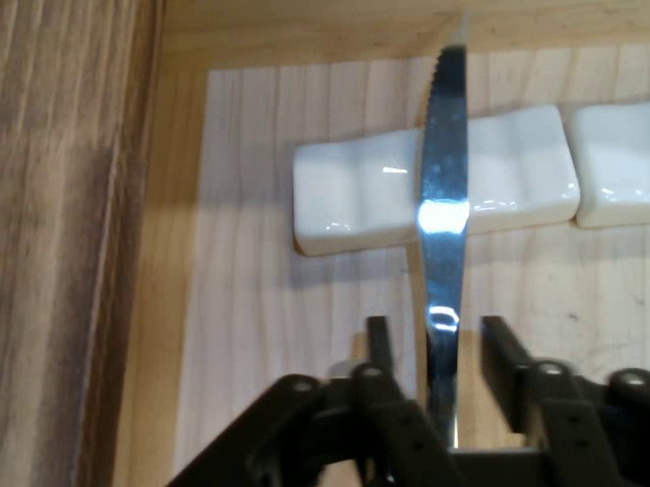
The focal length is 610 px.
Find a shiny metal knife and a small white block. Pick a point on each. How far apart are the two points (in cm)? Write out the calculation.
Shiny metal knife: at (443, 210), depth: about 22.6 cm
Small white block: at (607, 134), depth: about 22.6 cm
Difference across the image: about 6.6 cm
Depth difference = 22.6 - 22.6 = 0.0 cm
Straight-line distance = sqrt(difference across the image^2 + depth difference^2) = sqrt(6.6^2 + 0.0^2) = 6.6 cm
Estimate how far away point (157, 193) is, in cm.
27.4
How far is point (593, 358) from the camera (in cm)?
22.5
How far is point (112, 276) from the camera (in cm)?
15.2
